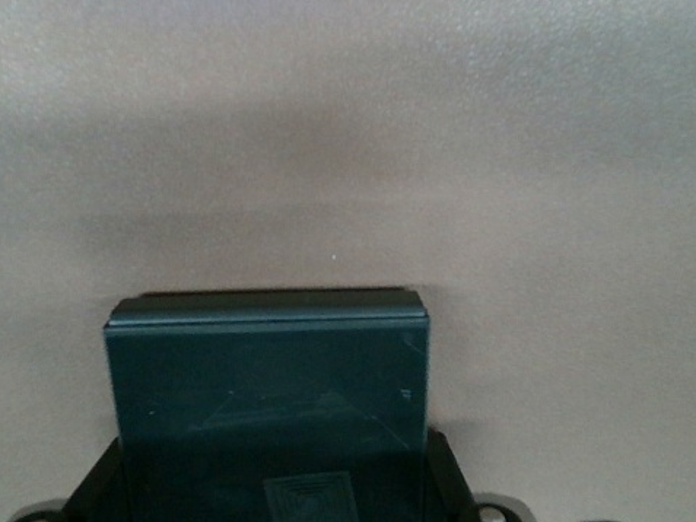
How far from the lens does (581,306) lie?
140 millimetres

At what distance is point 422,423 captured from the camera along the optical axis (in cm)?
13.0

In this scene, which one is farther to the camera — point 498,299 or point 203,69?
point 498,299

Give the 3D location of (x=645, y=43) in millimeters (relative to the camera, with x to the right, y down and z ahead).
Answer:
(63, -46, 121)

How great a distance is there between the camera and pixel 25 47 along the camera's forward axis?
11.4cm

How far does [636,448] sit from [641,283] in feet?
0.15

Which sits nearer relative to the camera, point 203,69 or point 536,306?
point 203,69

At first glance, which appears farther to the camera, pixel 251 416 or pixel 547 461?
pixel 547 461

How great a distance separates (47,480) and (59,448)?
0.01 metres

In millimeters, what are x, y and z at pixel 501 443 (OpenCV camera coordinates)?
(40, 48, 150)

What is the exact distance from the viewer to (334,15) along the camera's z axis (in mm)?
116

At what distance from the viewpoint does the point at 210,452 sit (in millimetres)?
128

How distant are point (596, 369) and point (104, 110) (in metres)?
0.13

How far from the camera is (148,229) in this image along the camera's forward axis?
0.13m

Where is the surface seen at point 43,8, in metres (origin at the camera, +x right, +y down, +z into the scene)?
(-0.063, -0.053, 0.112)

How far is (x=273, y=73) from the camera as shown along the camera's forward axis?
119 mm

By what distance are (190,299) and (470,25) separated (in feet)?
0.28

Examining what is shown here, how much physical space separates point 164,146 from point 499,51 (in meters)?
0.07

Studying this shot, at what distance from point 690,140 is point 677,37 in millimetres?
23

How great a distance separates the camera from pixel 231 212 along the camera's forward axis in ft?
0.42

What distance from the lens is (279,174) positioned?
0.12m
